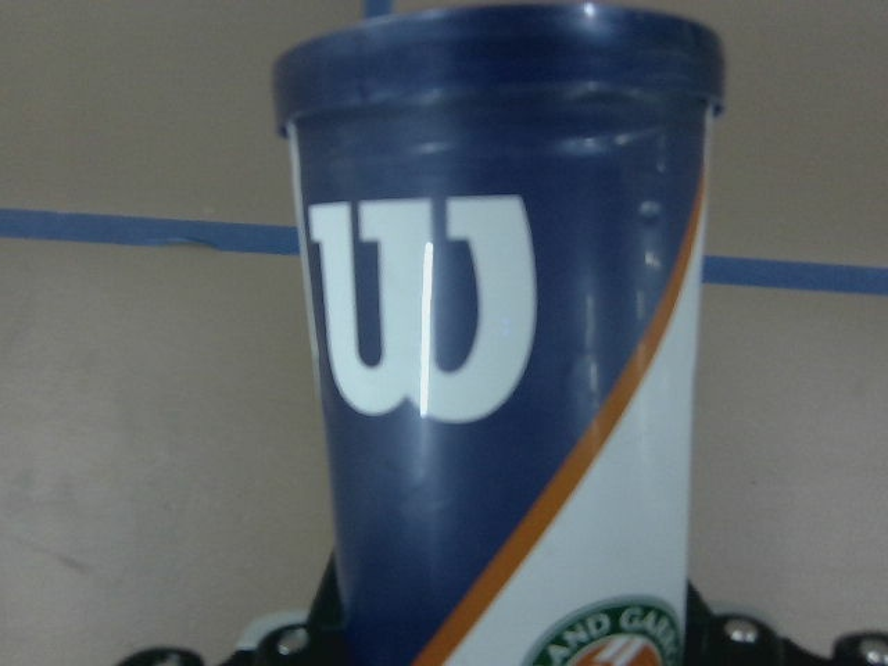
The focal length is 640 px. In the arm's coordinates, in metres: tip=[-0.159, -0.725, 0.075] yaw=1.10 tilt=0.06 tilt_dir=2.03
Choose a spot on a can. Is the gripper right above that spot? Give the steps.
Can: at (501, 160)
Spot straight below the gripper: (474, 484)
Gap right in the picture ≈ -0.005 m, after correcting for the viewing angle (in raw pixels, the point is right of the landing spot)
Gap up in the picture ≈ 0.084 m
Picture right, in the arm's axes = (cos(yaw), sin(yaw)) = (cos(1.10), sin(1.10)) = (0.454, 0.891)
Picture up, in the arm's axes = (-sin(yaw), cos(yaw)) = (-0.891, 0.454)
Move = gap right * picture right + gap up * picture up = -0.005 * (0.454, 0.891) + 0.084 * (-0.891, 0.454) = (-0.077, 0.034) m
Goal = tip + move = (-0.159, -0.725) + (-0.077, 0.034) = (-0.236, -0.691) m
Length of the move = sqrt((-0.077)^2 + 0.034^2) = 0.084 m
Lined up (within 0.02 m)? 0.084 >= 0.02, so no
